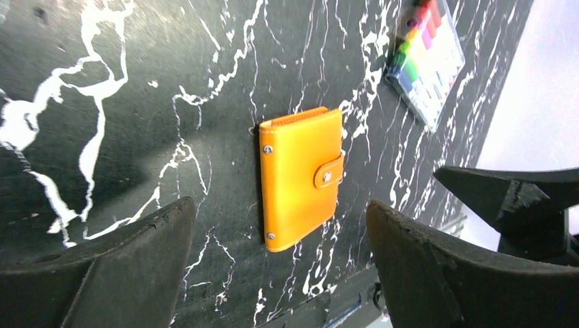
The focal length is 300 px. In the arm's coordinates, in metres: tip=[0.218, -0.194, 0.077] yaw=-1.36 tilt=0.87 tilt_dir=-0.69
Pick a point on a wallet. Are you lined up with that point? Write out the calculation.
Wallet: pixel (300, 137)
Going straight down, the gripper lands at: (217, 168)
Error right in the image ~ 0.060 m
Error up in the image ~ 0.014 m
Image right, in the arm's axes = (cos(yaw), sin(yaw)) = (cos(-1.36), sin(-1.36)) = (0.209, -0.978)
Image up, in the arm's axes = (-sin(yaw), cos(yaw)) = (0.978, 0.209)
Move = error right * image right + error up * image up = 0.060 * (0.209, -0.978) + 0.014 * (0.978, 0.209) = (0.026, -0.056) m
Goal = tip + move = (0.218, -0.194) + (0.026, -0.056) = (0.244, -0.250) m
Distance to move = sqrt(0.026**2 + (-0.056)**2) = 0.062 m
Lined up (within 0.02 m)? 0.062 >= 0.02, so no
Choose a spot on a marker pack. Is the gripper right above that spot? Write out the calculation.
Marker pack: pixel (425, 65)
Going straight down, the gripper lands at: (217, 168)
Error right in the image ~ 0.242 m
Error up in the image ~ 0.058 m
Image right, in the arm's axes = (cos(yaw), sin(yaw)) = (cos(-1.36), sin(-1.36)) = (0.209, -0.978)
Image up, in the arm's axes = (-sin(yaw), cos(yaw)) = (0.978, 0.209)
Move = error right * image right + error up * image up = 0.242 * (0.209, -0.978) + 0.058 * (0.978, 0.209) = (0.107, -0.225) m
Goal = tip + move = (0.218, -0.194) + (0.107, -0.225) = (0.325, -0.419) m
Distance to move = sqrt(0.107**2 + (-0.225)**2) = 0.249 m
Lined up (within 0.02 m)? 0.249 >= 0.02, so no
